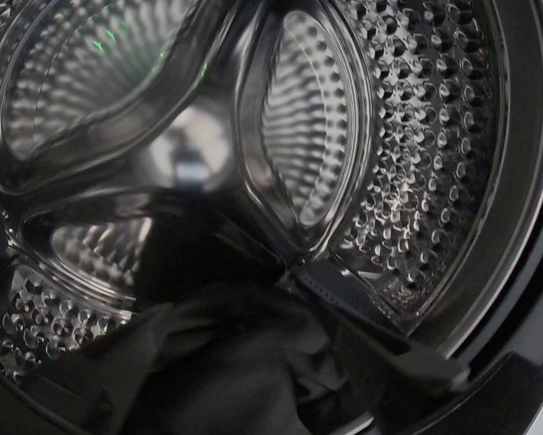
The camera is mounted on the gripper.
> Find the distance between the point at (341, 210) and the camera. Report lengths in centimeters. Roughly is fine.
I'd estimate 31 cm.
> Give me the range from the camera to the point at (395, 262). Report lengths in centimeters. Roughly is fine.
Around 23 cm.
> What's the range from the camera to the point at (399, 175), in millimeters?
237 mm.
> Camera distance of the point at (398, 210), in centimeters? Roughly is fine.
Somewhere near 24 cm.
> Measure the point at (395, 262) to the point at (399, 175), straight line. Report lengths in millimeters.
Straight line: 114 mm.
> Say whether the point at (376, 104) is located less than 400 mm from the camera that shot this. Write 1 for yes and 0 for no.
1
